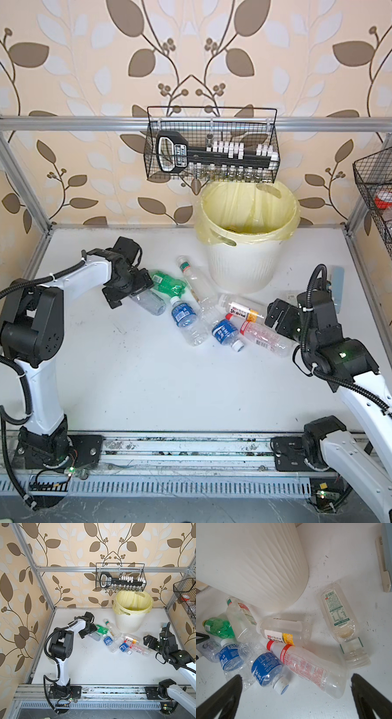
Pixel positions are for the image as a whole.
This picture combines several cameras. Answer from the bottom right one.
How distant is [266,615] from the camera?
0.372 metres

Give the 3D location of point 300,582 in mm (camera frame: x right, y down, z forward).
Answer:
(18, -99, 295)

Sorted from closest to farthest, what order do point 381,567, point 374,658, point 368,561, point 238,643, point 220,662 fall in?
point 374,658, point 381,567, point 368,561, point 220,662, point 238,643

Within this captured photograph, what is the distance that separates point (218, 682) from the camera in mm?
386

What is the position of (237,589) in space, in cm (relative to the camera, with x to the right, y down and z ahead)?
(-11.1, -5.9, 21.8)

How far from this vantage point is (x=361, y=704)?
0.082 m

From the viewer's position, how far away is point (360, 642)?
0.206 m

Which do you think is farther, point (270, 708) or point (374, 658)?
point (270, 708)

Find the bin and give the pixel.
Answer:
(255,565)

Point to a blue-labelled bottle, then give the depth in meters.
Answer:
(266, 670), 0.250 meters

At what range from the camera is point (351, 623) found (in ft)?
0.670

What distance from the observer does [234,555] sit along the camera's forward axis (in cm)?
15.7

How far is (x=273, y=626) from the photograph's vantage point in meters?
0.279

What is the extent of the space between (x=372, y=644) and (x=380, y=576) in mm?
153

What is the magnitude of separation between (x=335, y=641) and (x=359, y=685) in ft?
0.607

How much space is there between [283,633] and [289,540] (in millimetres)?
182

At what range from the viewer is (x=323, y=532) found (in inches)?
14.07

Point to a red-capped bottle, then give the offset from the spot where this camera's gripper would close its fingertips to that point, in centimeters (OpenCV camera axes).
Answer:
[304,667], offset (2.0, 3.7, 12.4)

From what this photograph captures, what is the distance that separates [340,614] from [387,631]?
10.7cm

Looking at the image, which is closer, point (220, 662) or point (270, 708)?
point (270, 708)
